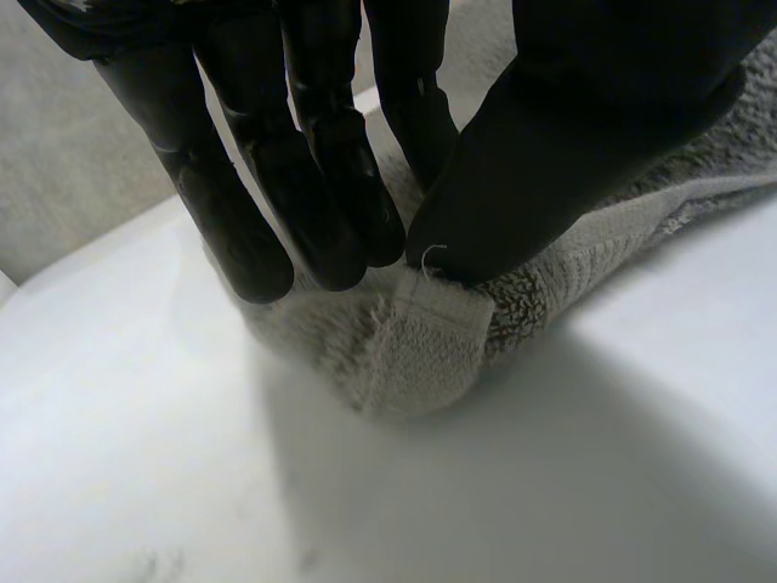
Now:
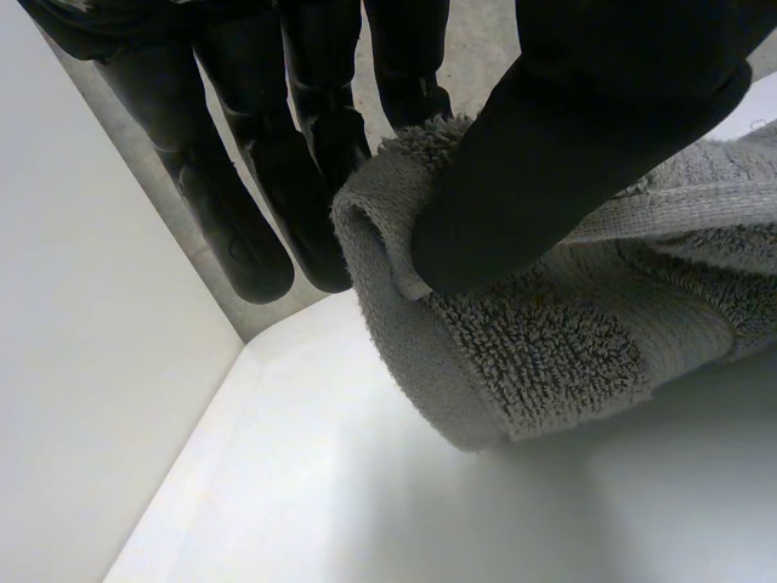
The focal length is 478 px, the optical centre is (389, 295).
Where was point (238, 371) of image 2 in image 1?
[0, 314]
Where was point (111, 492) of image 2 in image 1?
out of view
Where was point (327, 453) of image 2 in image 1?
[44, 374]
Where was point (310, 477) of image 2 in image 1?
[18, 400]
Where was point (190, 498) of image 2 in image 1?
out of view
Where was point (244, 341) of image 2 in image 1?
[17, 284]
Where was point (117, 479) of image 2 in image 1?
out of view
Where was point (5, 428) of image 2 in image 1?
out of view
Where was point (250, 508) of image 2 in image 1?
out of view
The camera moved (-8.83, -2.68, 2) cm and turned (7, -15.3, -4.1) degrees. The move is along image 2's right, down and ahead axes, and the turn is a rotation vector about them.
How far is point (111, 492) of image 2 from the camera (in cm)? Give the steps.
Match in image 1: out of view, so can't triangulate
Depth ≈ 34.7 cm
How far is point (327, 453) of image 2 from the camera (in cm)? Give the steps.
Match in image 1: (44, 374)
Lens distortion: small
With the camera's turn undone = (44, 374) rotated by (-7, 15.3, 4.1) degrees = (199, 402)
Disparity in x = 199 − 327 = -128 px
Pixels from centre = 199 − 389 = -190 px
Depth = (focal length × move right − pixels from centre × move ahead) / disparity = (478 × (-8.83) − (-190) × 2) / (-128) = (-4220.74 − (-380)) / (-128) = -3840.74 / (-128) = 30.0 cm
